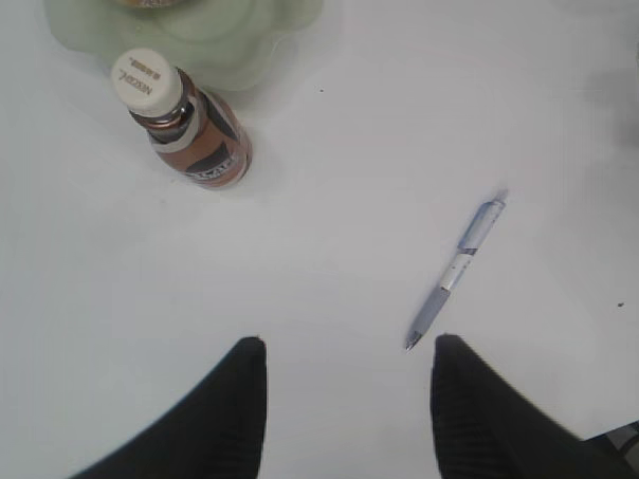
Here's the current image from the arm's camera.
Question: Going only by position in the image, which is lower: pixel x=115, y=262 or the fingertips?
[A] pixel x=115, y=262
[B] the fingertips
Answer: [B]

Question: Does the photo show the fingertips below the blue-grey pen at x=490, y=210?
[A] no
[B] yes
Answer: [B]

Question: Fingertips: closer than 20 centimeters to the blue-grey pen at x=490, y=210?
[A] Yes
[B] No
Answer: [B]

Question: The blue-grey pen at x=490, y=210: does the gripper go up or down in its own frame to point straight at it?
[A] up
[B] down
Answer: [B]

